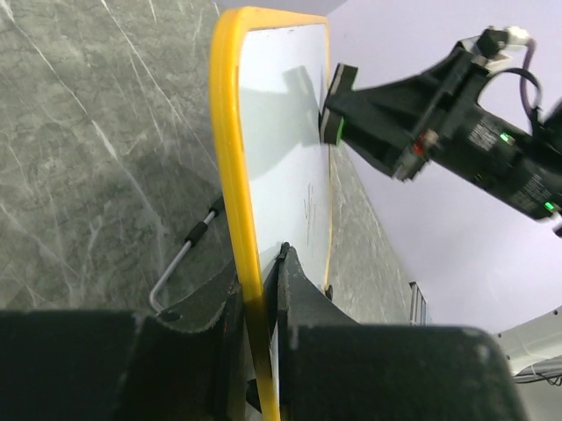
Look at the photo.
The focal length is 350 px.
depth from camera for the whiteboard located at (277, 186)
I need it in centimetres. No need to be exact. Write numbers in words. thirteen centimetres
